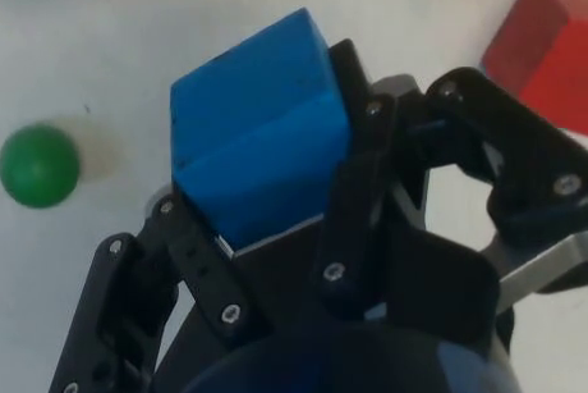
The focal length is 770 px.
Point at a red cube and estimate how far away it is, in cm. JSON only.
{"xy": [534, 56], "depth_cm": 34.6}
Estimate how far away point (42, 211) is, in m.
0.469
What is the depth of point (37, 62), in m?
0.406
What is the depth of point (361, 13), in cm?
38.1
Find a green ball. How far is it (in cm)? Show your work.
Position in the image: (38, 168)
Edge pixels: (39, 124), (39, 208)
Size in the image = 208 - 124 = 84 px
Real size ≈ 4.4 cm
Distance from the camera = focal length × real size / size in the image = 770 × 4.4 / 84 = 40.3 cm
